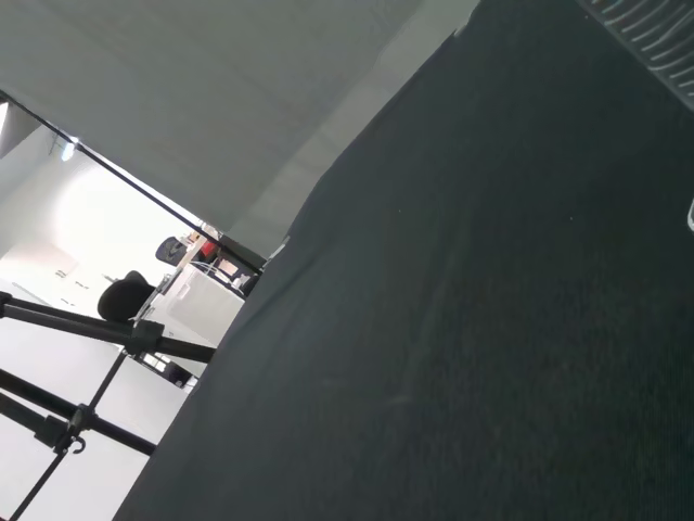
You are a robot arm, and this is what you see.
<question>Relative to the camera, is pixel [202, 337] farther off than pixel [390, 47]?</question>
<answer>Yes</answer>
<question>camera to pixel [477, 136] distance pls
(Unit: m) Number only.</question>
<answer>0.40</answer>
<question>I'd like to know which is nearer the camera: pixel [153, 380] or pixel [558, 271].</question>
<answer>pixel [558, 271]</answer>
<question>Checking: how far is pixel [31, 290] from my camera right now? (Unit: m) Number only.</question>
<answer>5.44</answer>
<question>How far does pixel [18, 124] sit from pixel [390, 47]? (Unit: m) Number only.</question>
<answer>5.04</answer>
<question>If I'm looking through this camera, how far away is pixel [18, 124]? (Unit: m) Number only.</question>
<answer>5.80</answer>
